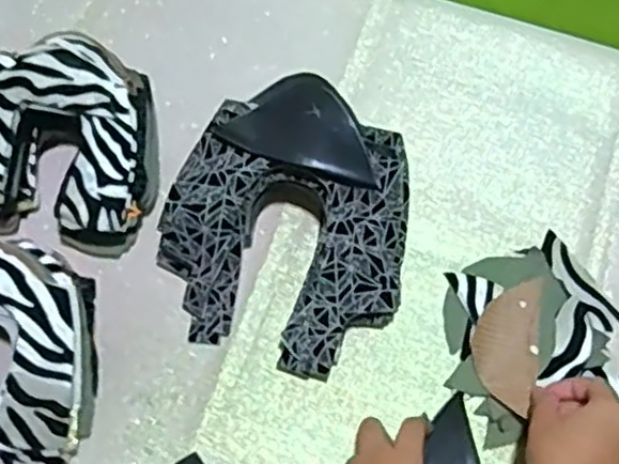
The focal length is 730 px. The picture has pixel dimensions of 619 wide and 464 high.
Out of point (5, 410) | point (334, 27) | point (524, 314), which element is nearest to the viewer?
point (5, 410)

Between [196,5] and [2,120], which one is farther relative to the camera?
[196,5]

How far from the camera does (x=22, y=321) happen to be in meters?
0.538

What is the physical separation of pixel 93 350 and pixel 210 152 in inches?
7.17

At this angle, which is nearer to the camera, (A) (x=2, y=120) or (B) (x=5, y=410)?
(B) (x=5, y=410)

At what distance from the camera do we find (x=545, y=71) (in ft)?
2.298

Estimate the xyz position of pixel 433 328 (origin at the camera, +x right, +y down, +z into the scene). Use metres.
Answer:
(0.102, 0.079, 0.600)

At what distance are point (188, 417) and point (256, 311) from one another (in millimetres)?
100

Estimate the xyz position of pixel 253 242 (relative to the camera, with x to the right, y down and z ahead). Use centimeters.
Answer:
(-4.8, 0.9, 63.9)

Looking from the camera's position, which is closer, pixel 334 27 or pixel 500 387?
pixel 500 387

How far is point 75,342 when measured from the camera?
54.7 cm

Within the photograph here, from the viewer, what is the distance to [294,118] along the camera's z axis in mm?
572

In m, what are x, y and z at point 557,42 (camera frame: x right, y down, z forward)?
(0.240, -0.184, 0.709)

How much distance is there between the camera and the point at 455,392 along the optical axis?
0.572 meters

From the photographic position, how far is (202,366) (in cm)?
59.2

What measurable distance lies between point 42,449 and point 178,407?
102mm

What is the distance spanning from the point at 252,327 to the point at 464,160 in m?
0.242

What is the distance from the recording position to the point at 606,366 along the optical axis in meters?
0.576

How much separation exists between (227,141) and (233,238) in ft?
0.254

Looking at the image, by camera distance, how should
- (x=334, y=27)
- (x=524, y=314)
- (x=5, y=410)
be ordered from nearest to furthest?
(x=5, y=410) < (x=524, y=314) < (x=334, y=27)

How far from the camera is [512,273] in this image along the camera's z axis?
608mm

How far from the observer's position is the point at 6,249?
0.563 m

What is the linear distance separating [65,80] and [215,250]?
18.9cm
